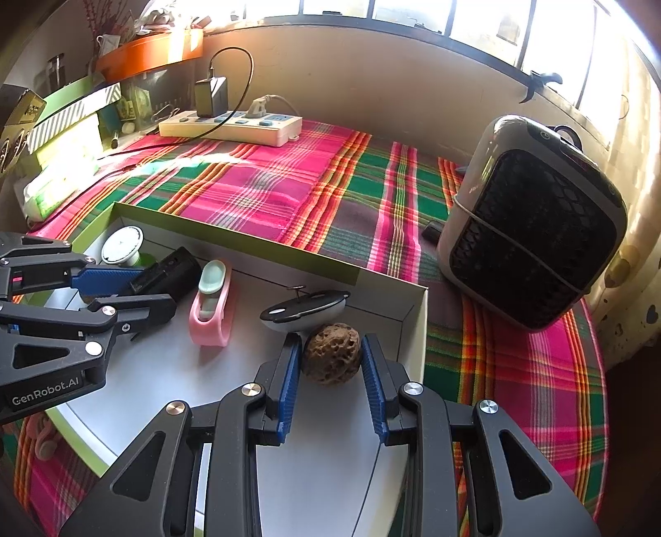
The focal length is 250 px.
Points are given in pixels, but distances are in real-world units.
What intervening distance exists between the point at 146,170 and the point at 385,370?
1.140 ft

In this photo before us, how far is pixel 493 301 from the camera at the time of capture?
5.97 inches

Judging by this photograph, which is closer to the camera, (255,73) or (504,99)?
(504,99)

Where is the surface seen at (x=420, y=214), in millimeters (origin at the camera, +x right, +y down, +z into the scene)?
(91, -63, 238)

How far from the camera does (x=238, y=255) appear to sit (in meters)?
0.148

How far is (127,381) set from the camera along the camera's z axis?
0.338 feet

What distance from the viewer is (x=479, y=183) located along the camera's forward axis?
12.4cm

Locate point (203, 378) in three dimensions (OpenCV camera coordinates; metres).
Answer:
(-0.066, 0.054, 0.116)

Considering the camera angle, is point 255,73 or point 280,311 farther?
point 255,73

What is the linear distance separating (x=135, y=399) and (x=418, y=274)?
206 millimetres

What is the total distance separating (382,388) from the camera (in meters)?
0.079

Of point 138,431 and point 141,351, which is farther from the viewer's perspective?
point 141,351

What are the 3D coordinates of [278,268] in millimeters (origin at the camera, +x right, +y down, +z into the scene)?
(-29, -5, 145)

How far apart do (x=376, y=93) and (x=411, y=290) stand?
417 millimetres

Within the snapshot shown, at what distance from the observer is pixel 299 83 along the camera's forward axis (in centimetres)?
39.4

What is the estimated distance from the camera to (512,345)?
0.151m

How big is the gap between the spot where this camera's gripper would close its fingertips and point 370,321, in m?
0.033

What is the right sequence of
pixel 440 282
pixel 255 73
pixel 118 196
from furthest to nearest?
pixel 255 73 → pixel 118 196 → pixel 440 282

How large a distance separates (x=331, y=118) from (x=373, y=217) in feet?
1.097

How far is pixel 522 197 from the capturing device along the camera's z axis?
10.7 cm

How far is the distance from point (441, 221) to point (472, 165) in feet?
0.348

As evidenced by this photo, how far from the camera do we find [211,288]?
0.124 m

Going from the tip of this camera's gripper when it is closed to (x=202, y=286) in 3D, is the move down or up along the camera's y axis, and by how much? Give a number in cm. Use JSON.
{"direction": "up", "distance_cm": 3.2}

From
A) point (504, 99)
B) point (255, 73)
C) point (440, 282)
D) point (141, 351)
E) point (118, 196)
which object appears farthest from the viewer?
point (255, 73)

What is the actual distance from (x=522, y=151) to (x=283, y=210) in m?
0.185

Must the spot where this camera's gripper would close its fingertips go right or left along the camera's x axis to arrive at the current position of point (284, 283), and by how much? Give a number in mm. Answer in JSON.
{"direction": "left", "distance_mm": 28}

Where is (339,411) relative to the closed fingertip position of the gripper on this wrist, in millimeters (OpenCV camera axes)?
(4, 31, -14)
